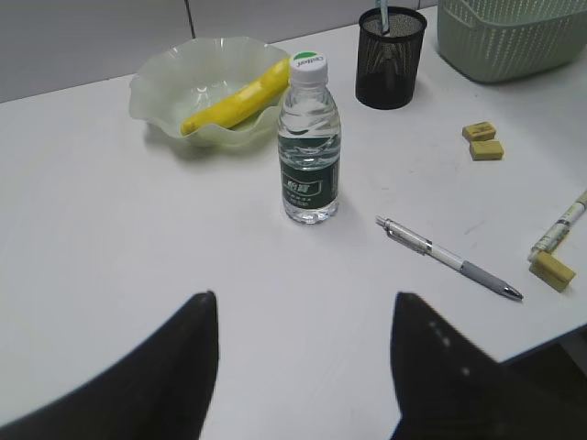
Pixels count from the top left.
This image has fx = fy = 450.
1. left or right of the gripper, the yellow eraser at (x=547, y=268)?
Right.
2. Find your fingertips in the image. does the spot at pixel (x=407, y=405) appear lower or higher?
Lower.
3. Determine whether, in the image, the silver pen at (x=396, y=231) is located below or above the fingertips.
Above.
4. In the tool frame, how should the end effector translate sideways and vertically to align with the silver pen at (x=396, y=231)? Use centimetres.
9.6 cm to the right / 11.1 cm down.
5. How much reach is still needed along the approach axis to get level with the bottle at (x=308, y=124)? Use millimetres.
About 269 mm.
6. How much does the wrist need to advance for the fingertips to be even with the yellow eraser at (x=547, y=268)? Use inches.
About 9.8 in.
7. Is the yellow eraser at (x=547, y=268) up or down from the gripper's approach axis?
Down.
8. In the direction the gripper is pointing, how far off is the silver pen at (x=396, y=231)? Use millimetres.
About 300 mm.
